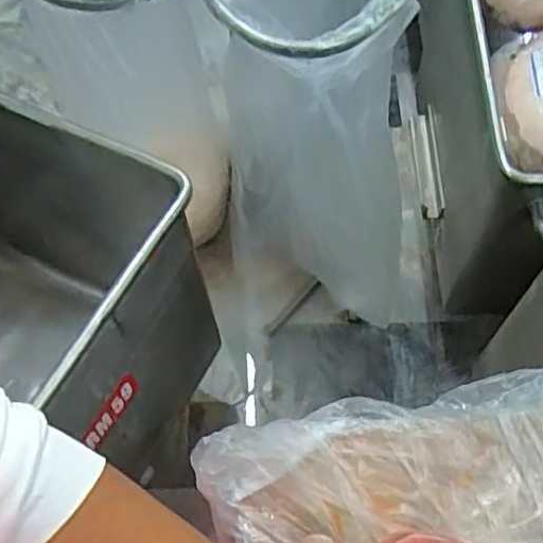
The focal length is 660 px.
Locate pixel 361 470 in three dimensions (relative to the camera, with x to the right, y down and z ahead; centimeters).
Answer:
(9.5, 21.0, 66.7)

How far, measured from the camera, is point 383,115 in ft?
3.764

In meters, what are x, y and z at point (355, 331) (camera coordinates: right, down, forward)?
(0.207, 0.152, 1.603)

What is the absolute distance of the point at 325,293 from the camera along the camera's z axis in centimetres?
163.3

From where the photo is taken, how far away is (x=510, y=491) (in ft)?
2.107

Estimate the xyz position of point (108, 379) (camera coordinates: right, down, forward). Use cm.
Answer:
(-24.0, 16.5, 98.8)

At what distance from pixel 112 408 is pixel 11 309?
0.657 m

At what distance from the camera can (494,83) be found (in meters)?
1.103

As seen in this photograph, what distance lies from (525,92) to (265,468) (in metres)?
0.704

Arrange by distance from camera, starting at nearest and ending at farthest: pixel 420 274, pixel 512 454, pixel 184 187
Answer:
pixel 512 454 → pixel 184 187 → pixel 420 274

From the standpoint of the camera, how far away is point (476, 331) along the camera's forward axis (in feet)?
5.044

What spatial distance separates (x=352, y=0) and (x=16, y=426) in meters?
0.977

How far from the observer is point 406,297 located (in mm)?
1541

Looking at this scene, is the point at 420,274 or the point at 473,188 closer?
the point at 473,188

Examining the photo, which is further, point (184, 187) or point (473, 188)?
point (473, 188)

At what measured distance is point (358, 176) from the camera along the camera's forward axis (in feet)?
4.268

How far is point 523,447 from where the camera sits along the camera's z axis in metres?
0.654

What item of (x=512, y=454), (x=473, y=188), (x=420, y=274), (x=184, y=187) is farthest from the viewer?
(x=420, y=274)

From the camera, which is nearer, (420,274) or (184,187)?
(184,187)

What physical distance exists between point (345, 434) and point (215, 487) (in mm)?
149

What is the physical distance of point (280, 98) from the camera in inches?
49.21

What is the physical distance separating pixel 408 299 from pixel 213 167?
20.89 inches

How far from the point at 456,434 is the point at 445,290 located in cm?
77.4
